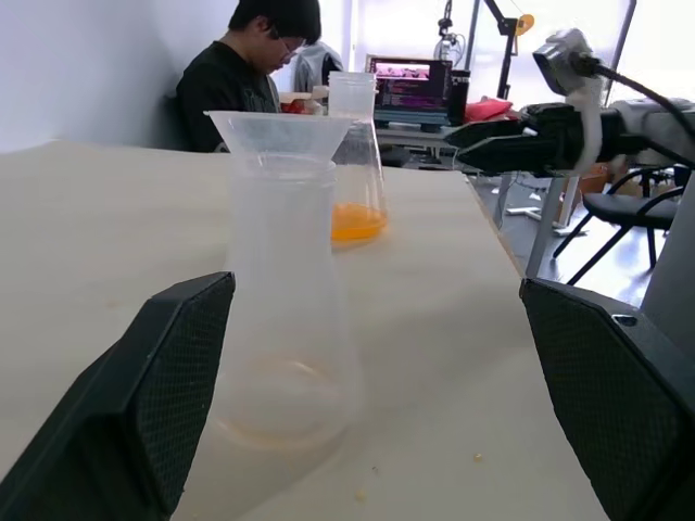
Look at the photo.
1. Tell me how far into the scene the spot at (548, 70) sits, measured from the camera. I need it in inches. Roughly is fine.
13 inches
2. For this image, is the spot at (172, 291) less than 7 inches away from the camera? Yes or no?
Yes
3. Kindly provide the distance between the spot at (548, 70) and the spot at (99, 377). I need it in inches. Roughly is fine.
15 inches
